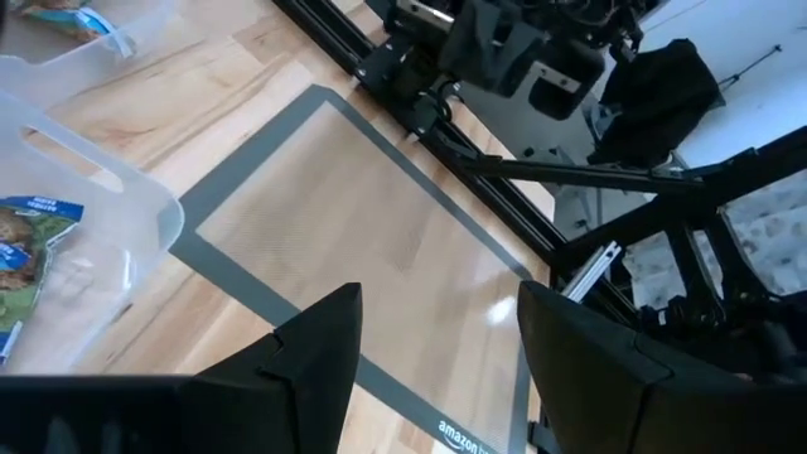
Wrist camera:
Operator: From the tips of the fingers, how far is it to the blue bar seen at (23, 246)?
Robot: Close to 10.2 inches.
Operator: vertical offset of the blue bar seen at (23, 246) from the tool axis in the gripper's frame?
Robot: The gripper should go 1.2 inches down.
